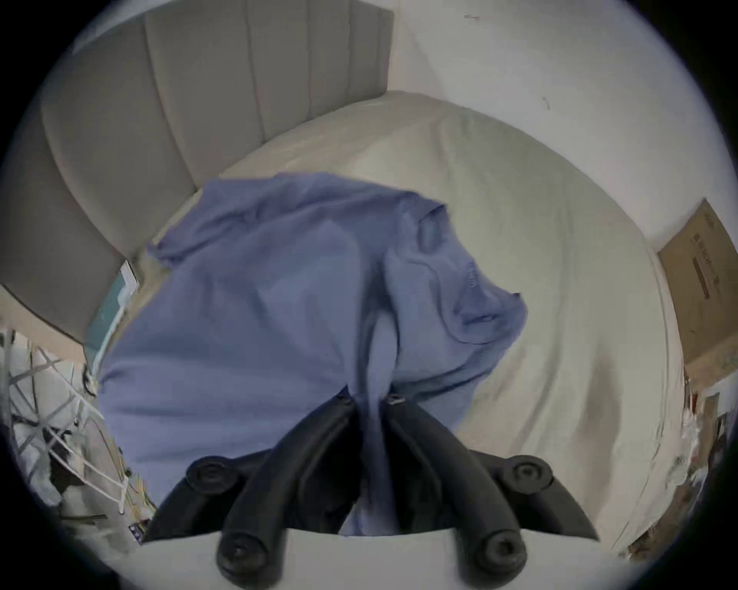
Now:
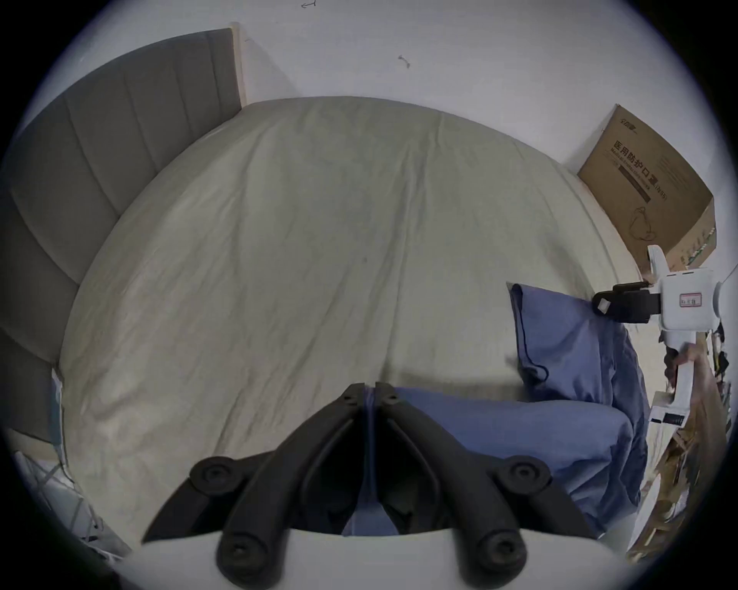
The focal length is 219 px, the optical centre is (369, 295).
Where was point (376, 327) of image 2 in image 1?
[558, 330]
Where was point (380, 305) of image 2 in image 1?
[559, 316]
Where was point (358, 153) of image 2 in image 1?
[525, 183]
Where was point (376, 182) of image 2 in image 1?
[545, 217]
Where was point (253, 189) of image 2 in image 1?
[453, 179]
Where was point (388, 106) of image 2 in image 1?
[526, 141]
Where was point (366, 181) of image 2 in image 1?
[539, 213]
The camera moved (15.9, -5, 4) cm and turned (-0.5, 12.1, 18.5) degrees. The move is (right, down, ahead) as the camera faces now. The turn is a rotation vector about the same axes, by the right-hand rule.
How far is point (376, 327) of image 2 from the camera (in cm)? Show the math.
Match in image 1: (558, 330)
Lens distortion: too large to triangulate
Estimated depth ≈ 17.7 cm
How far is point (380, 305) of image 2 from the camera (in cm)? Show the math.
Match in image 1: (559, 316)
Lens distortion: too large to triangulate
Estimated depth ≈ 18.7 cm
